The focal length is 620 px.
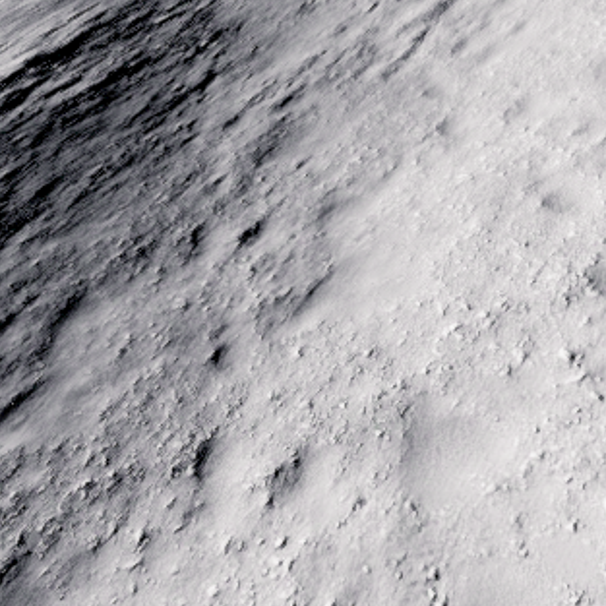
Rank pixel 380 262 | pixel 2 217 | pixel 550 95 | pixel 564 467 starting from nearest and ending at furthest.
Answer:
pixel 564 467
pixel 380 262
pixel 550 95
pixel 2 217

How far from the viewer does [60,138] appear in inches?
555

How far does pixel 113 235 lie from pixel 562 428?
25.5 ft

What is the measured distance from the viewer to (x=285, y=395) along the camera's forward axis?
661 centimetres

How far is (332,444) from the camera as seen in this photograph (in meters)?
5.91

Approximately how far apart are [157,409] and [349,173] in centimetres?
445

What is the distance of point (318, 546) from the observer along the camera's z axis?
5289 millimetres

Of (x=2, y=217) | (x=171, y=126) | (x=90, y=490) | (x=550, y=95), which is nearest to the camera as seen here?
(x=90, y=490)

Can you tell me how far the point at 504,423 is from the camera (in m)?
5.28

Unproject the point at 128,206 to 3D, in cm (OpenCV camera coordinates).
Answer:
(-319, -180, 1097)

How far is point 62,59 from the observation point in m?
18.4

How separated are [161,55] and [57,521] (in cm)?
1348

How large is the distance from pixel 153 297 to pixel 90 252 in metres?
2.15

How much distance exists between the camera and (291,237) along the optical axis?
8682 millimetres

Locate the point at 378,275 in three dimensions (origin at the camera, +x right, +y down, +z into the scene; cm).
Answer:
(86, -36, 731)

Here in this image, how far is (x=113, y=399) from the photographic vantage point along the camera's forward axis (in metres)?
7.57

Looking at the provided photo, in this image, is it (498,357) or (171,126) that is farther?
(171,126)

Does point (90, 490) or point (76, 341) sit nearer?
point (90, 490)

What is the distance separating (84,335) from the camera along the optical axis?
8.67 metres

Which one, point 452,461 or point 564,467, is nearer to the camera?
point 564,467

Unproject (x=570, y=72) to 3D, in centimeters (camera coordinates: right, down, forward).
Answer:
(373, -326, 846)

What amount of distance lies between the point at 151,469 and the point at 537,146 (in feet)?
19.2

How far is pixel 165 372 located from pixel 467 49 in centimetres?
765
